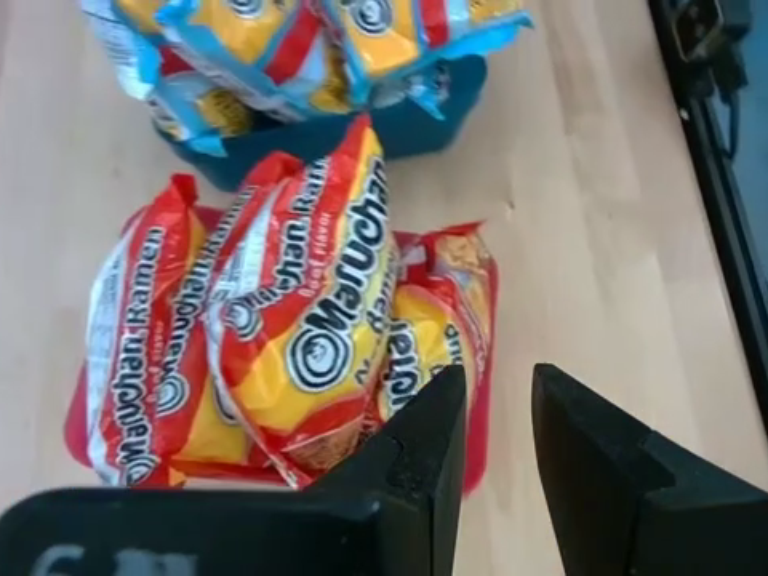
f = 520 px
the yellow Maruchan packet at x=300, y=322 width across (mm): 60
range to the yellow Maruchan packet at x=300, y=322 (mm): 166
